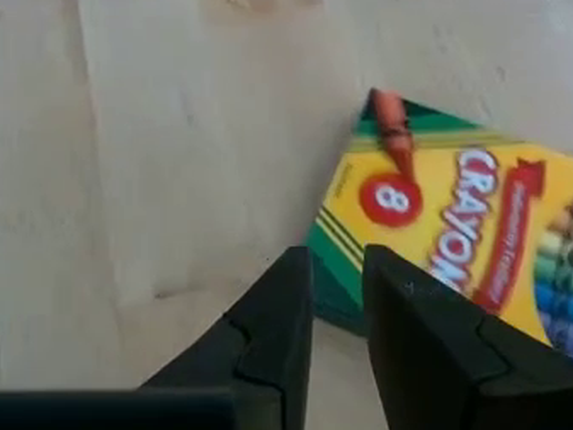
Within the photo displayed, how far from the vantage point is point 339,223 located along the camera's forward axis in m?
0.150

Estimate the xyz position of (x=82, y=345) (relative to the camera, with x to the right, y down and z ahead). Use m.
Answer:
(-0.054, 0.034, 0.148)

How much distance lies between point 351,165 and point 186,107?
0.058m

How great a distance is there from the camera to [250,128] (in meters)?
0.173

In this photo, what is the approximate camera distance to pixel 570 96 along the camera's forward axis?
0.578 ft

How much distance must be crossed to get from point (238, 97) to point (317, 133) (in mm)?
28

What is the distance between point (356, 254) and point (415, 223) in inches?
0.72

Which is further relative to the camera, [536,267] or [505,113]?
[505,113]

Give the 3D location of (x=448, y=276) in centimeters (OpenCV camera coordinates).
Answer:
(4.2, 1.6, 14.3)

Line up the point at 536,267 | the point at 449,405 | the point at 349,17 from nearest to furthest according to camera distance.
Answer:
the point at 449,405 → the point at 536,267 → the point at 349,17

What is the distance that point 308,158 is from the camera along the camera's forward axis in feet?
0.554

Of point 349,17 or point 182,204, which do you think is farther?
point 349,17

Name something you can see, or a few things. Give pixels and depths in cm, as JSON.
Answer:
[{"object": "box", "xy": [517, 245], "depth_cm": 14.6}]

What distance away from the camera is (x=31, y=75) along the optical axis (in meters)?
0.183

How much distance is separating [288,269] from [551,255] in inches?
3.37

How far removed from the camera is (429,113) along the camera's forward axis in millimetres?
162

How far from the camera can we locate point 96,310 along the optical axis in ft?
0.498

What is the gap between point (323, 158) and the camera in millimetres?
169
